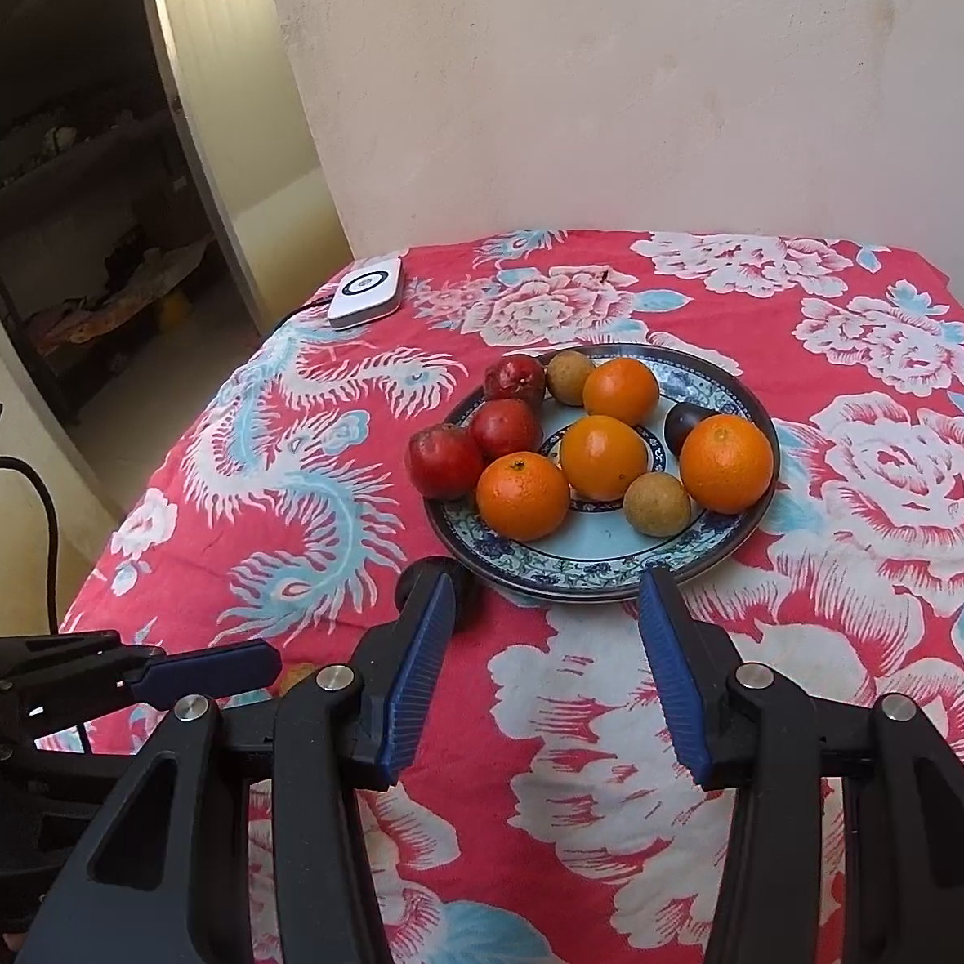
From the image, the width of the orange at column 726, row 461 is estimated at 3 cm.
